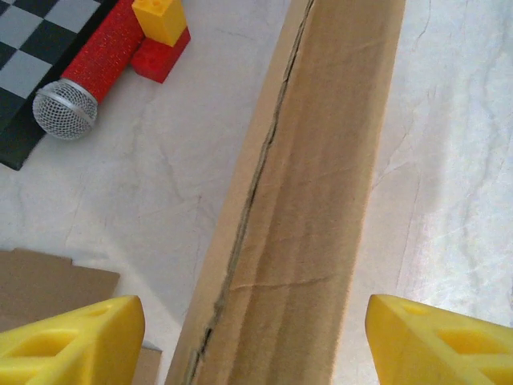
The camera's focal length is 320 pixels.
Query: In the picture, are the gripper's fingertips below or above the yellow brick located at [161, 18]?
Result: Below
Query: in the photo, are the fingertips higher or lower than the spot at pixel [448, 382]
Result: Higher
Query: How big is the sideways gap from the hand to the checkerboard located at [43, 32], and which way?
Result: Left: 19.9 cm
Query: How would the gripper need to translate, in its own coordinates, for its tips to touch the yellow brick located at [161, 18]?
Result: Left: 8.2 cm / up: 9.1 cm / forward: 25.4 cm
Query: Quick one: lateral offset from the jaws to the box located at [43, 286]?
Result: Left: 17.4 cm
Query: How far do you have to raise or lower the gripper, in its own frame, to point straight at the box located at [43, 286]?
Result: Down: 11.1 cm
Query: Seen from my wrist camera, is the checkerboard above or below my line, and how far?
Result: Up: 8.0 cm
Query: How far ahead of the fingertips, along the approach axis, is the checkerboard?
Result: 26.7 cm
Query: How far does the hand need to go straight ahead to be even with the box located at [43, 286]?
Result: 13.1 cm
